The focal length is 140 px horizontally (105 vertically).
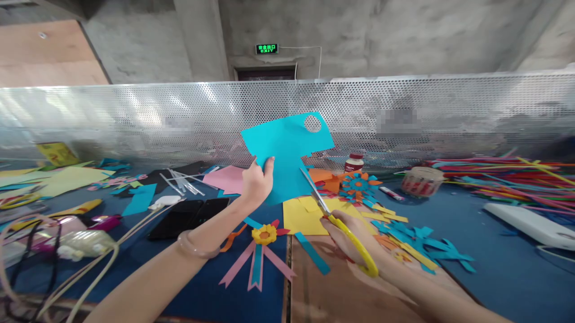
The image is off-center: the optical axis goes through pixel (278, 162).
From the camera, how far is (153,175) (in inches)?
25.41

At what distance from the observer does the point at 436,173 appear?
0.442 meters

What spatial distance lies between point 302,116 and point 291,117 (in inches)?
1.03

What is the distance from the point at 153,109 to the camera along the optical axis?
0.996 m

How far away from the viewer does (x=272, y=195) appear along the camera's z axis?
0.916 ft

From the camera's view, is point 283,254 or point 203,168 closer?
point 283,254

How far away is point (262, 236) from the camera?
30.8cm

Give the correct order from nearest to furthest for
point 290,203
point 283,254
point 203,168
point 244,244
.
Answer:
point 283,254, point 244,244, point 290,203, point 203,168

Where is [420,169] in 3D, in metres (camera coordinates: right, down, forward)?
(0.472, 0.032, 0.469)

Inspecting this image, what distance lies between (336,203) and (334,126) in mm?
411

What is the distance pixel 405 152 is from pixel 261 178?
0.888m

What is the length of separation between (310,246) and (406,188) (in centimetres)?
42.7

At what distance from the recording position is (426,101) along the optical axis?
52.2 centimetres

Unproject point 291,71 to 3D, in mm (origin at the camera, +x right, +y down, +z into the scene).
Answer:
(204, -1837, 2168)

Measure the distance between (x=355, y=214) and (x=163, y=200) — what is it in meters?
0.553

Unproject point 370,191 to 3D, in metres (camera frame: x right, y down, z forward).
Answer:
(0.300, 0.128, 0.459)

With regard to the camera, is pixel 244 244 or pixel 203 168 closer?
pixel 244 244

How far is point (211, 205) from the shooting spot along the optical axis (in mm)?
418

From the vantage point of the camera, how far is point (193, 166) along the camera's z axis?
28.81 inches

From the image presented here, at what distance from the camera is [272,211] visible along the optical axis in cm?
39.2

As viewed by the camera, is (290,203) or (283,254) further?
(290,203)

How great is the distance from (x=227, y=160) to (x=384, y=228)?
741 mm

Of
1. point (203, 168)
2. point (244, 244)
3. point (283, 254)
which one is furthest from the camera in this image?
point (203, 168)
